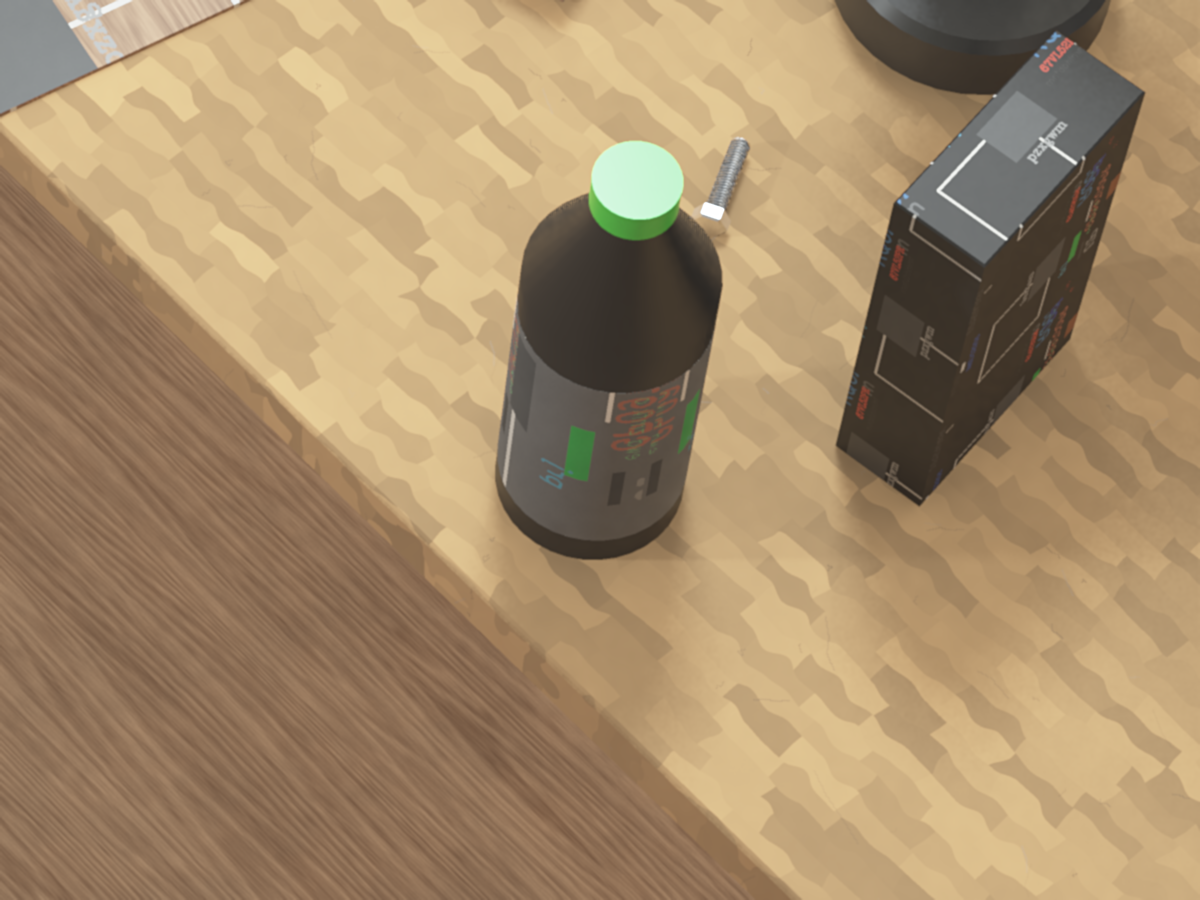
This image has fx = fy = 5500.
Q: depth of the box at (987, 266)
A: Around 1.83 m.
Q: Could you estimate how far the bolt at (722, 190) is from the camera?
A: Around 2.02 m.
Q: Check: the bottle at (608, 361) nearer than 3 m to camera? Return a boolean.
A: True
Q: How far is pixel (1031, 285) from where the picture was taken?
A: Around 1.91 m.
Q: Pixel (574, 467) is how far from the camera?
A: Around 1.90 m.
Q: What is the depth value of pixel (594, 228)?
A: Around 1.81 m.
